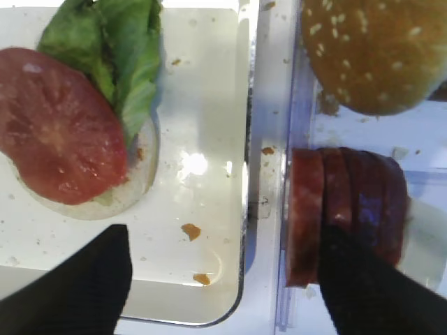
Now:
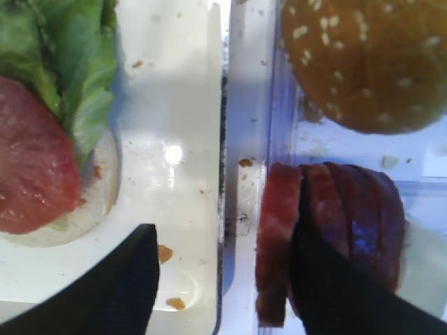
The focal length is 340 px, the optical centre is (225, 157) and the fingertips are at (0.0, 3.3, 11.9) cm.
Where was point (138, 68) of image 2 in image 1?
[176, 65]
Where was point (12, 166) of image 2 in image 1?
[72, 143]
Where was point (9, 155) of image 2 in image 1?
[70, 134]
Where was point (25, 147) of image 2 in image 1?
[84, 127]
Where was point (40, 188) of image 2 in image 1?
[93, 163]
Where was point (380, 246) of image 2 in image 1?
[383, 216]
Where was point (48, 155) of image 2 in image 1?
[102, 135]
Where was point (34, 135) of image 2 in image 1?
[92, 117]
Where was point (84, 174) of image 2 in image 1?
[129, 155]
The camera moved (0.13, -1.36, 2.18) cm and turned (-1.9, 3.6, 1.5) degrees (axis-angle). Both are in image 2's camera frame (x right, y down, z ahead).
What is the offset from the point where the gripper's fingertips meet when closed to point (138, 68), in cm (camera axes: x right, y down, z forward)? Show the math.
In image 1: (176, 65)
Lens distortion: small
Without the rotation = (176, 65) rotated by (1.9, -3.6, -1.5) degrees = (151, 53)
Parallax in y = 53 - 68 = -15 px
Pixels from centre = 53 - 157 = -104 px
Depth = (focal length * move down - pixels from centre * move ahead) / parallax = (340 * (-1.36) - (-104) * 2.18) / (-15) = (-462.4 - (-226.72)) / (-15) = -235.68 / (-15) = 15.7 cm
Right of the camera = (x - centre x) * depth / focal length = (138 - 225) * 15.7 / 340 = -4.0 cm
Down from the camera = (y - centre y) * depth / focal length = (68 - 157) * 15.7 / 340 = -4.1 cm
From the fingertips = (right, down, depth) - fingertips = (-4.0, -4.1, 15.7) - (0.0, 3.3, 11.9) = (-4.0, -7.4, 3.8) cm
Between the fingers? no
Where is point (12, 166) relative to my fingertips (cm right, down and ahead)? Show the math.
In image 1: (72, 143)
Lens distortion: small
Without the rotation = (72, 143) rotated by (1.9, -3.6, -1.5) degrees = (45, 136)
Parallax in x = 45 - 12 = 33 px
Pixels from centre = 45 - 225 = -180 px
Depth = (focal length * move right - pixels from centre * move ahead) / parallax = (340 * 0.13 - (-180) * 2.18) / 33 = (44.2 - (-392.4)) / 33 = 436.6 / 33 = 13.2 cm
Right of the camera = (x - centre x) * depth / focal length = (12 - 225) * 13.2 / 340 = -8.3 cm
Down from the camera = (y - centre y) * depth / focal length = (166 - 157) * 13.2 / 340 = 0.3 cm
From the fingertips = (right, down, depth) - fingertips = (-8.3, 0.3, 13.2) - (0.0, 3.3, 11.9) = (-8.3, -3.0, 1.3) cm
Between the fingers? no
